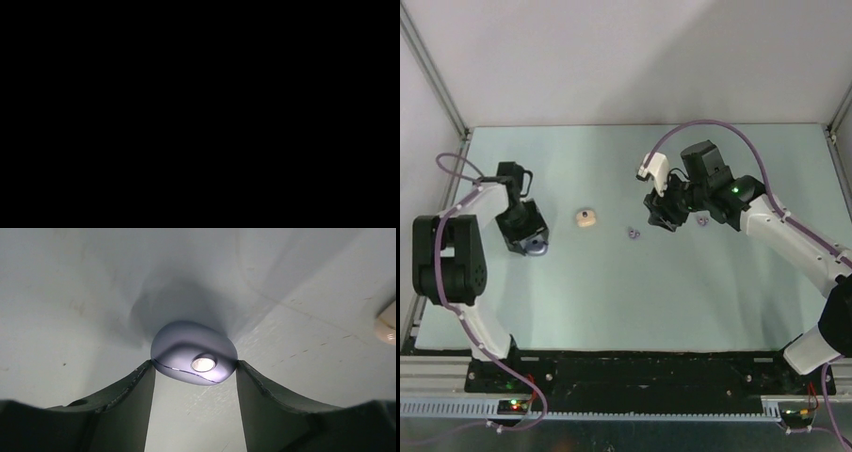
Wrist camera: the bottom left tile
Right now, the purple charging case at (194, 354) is 0.7 in from the gripper tips.
